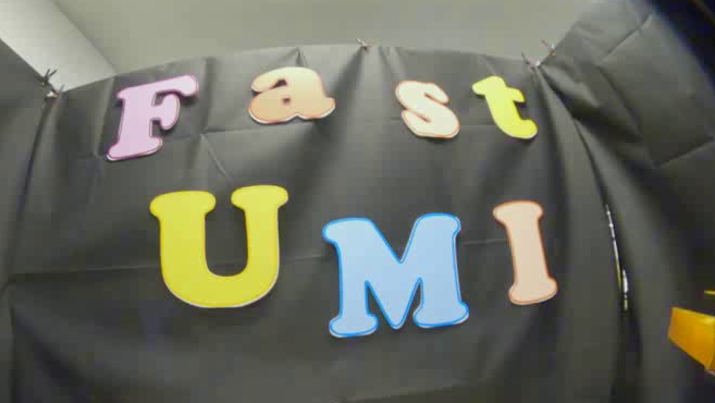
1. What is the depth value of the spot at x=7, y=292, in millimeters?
~601 mm.
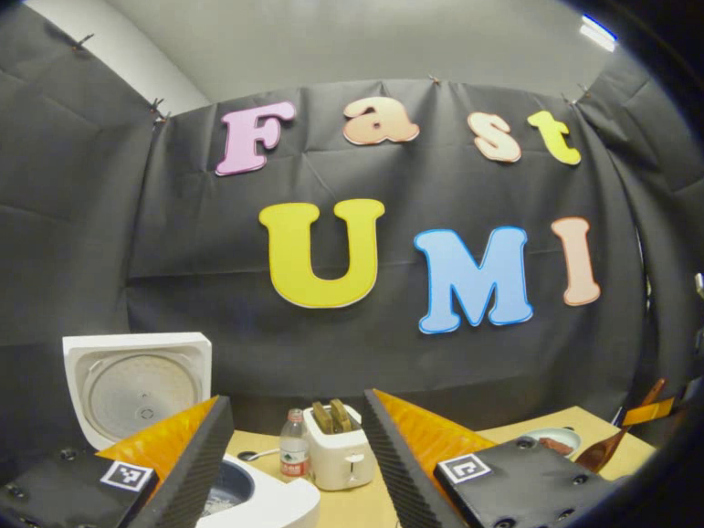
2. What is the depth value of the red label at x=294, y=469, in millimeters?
~443 mm.
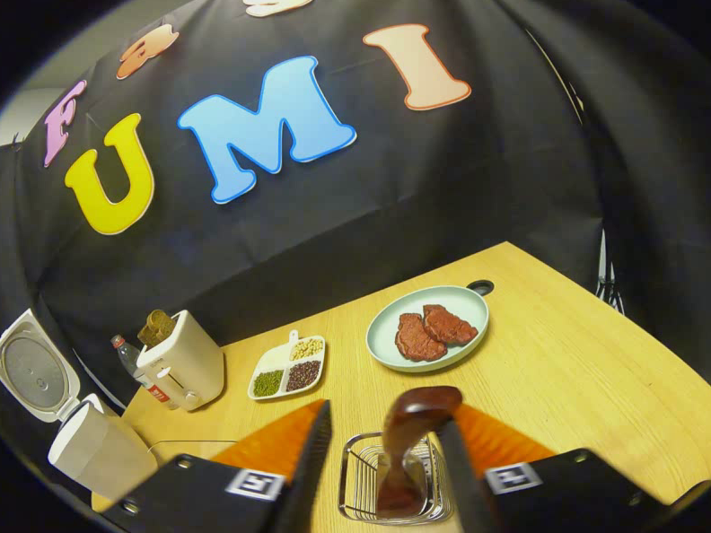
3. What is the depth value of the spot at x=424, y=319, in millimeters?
~452 mm.
